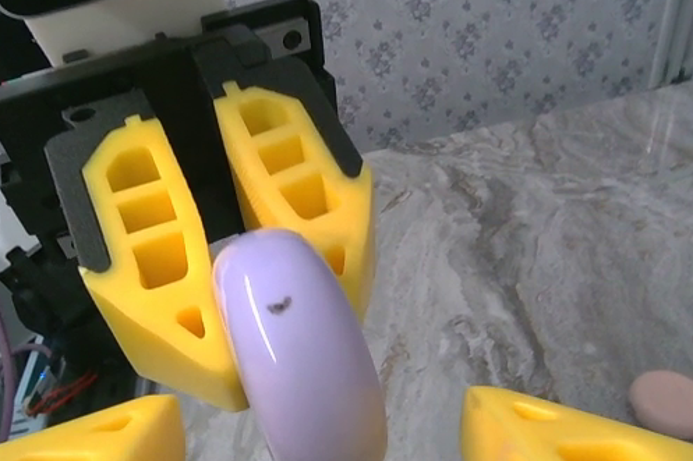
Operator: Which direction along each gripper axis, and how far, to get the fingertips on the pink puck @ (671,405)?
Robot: right: 0.244 m, down: 0.213 m and forward: 0.208 m
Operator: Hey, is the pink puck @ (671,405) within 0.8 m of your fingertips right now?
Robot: yep
